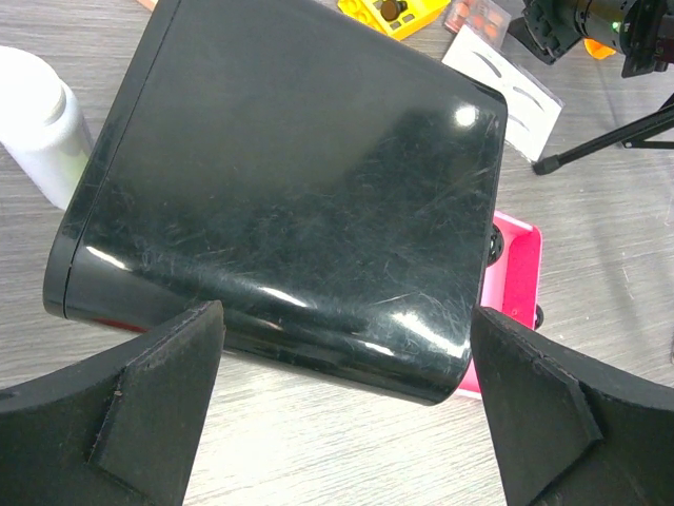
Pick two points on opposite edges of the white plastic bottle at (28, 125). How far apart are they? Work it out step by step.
Physical span ~ 4.4 cm
Opposite edges: (4, 146), (71, 90)
Apparent span = sqrt((71 - 4)**2 + (146 - 90)**2) = 87 px
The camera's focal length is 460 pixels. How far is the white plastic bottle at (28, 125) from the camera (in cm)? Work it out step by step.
Depth = focal length * physical span / apparent span = 460 * 4.4 / 87 = 23.3 cm
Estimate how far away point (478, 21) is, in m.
0.521
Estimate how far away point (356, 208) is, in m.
0.214
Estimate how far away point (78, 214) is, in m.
0.167
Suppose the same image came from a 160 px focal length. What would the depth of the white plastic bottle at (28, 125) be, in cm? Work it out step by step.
Depth = focal length * physical span / apparent span = 160 * 4.4 / 87 = 8.1 cm
